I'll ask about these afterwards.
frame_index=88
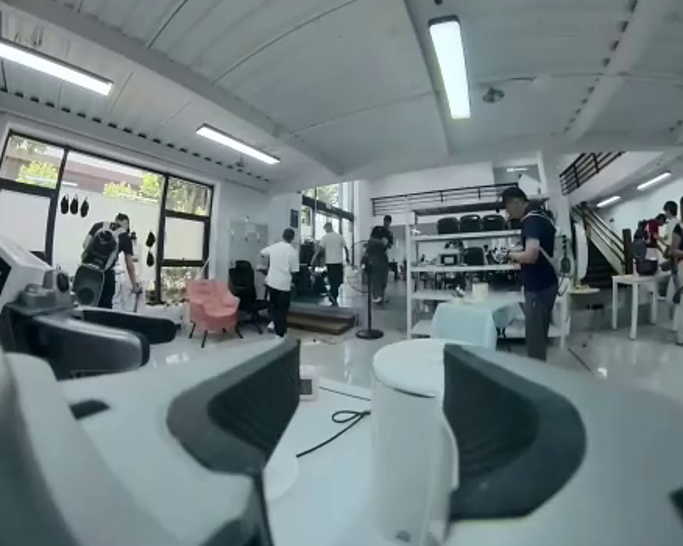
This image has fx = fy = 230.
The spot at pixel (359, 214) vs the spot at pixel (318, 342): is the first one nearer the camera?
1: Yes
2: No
2
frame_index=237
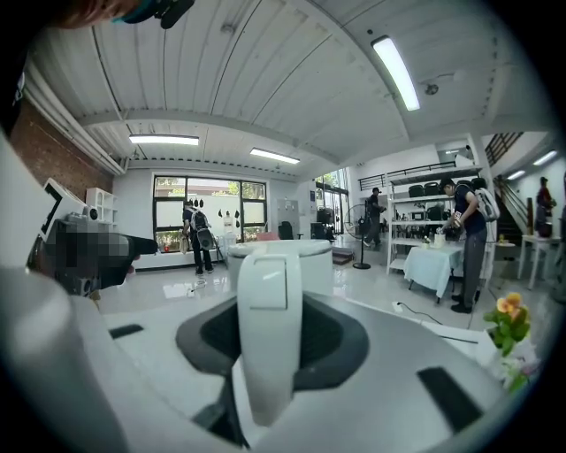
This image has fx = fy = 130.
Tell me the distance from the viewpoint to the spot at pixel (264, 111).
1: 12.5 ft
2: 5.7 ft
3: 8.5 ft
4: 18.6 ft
2
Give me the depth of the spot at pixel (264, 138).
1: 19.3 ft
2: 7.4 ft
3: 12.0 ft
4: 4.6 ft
2
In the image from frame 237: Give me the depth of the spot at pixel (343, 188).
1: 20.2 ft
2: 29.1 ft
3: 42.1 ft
1
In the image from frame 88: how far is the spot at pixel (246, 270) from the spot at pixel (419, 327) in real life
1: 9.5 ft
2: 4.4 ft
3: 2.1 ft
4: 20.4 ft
1
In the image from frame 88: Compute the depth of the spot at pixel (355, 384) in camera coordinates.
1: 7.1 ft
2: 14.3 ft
1
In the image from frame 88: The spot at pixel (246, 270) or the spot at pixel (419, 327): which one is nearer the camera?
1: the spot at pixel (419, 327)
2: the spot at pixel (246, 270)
1
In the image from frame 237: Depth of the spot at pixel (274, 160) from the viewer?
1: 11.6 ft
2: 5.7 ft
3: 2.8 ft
1
